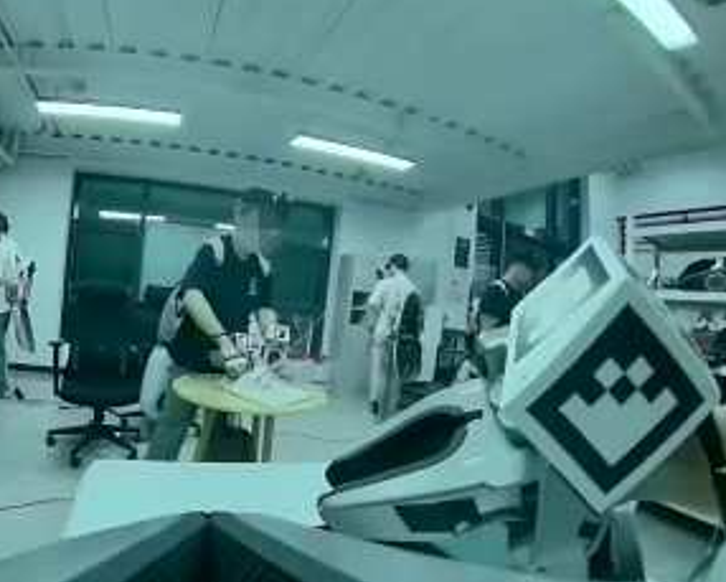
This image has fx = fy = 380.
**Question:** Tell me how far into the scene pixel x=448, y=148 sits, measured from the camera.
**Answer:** Around 405.4 centimeters.

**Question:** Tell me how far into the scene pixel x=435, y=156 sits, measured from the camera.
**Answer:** Around 442.9 centimeters.

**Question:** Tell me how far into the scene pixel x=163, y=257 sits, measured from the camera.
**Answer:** Around 420.9 centimeters.

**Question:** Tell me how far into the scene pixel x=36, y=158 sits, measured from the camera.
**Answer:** Around 333.8 centimeters.

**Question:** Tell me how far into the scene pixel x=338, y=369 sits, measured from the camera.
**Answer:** Around 486.4 centimeters.

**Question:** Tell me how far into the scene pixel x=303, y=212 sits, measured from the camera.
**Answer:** Around 511.9 centimeters.

